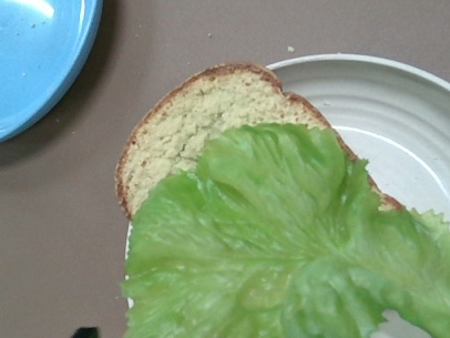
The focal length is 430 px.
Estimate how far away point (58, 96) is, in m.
0.279
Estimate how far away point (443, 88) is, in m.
0.195
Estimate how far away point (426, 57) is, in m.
0.229
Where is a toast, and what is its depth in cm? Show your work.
Pixel: (232, 94)
Edge pixels: (117, 166), (286, 92)
Size in the image = √((286 − 117)² + (166 − 92)²) = 184 px
Real size ≈ 9.3 cm
Distance from the camera = focal length × real size ÷ size in the image = 430 × 9.3 ÷ 184 = 21.7 cm
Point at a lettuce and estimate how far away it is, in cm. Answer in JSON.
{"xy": [268, 263], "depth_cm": 12.9}
